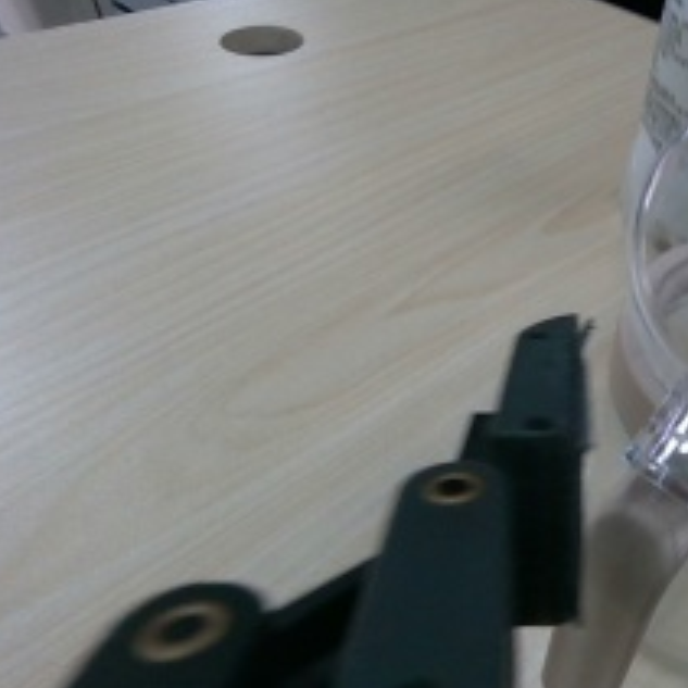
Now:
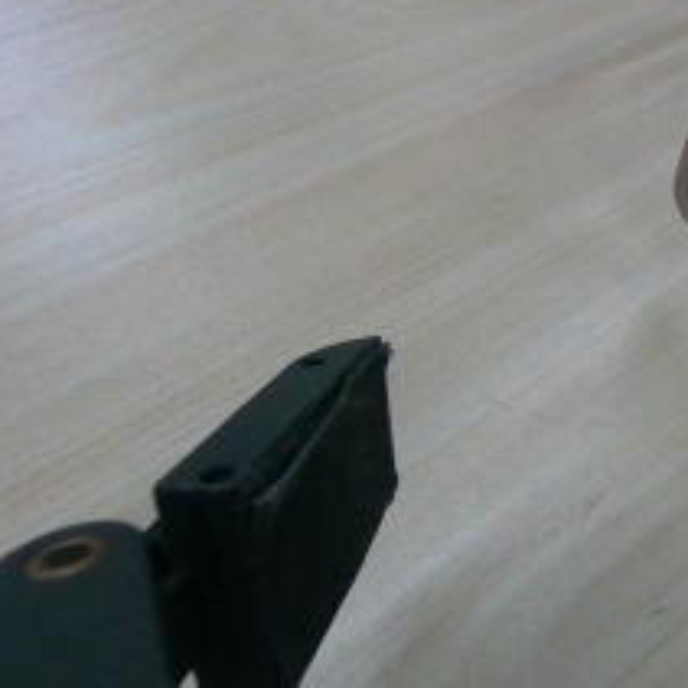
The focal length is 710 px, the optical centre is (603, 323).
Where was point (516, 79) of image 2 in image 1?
[389, 492]
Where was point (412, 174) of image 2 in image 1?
hidden
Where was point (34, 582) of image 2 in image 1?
on the gripper
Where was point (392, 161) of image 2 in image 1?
hidden
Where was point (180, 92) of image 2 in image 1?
[35, 579]
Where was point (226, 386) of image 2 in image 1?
out of view
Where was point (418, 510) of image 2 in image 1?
out of view
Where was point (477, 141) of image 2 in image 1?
hidden
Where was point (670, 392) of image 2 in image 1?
out of view
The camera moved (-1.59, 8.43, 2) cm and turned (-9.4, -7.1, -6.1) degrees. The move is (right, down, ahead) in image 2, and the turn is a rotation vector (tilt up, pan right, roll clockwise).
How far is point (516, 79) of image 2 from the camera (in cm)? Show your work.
Same point in image 1: (389, 492)
Lens distortion: small
Without the rotation = (389, 492) rotated by (9.4, 7.1, 6.1) degrees = (476, 352)
Parallax in y = 352 − 79 = 273 px
Pixels from centre = 352 − 323 = 29 px
Depth = (focal length × move down − pixels from centre × move ahead) / parallax = (710 × 8.43 − 29 × 2) / 273 = (5985.3 − 58) / 273 = 5927.3 / 273 = 21.7 cm
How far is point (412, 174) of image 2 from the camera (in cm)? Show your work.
Same point in image 1: hidden, so can't triangulate
Estimated depth ≈ 18.6 cm
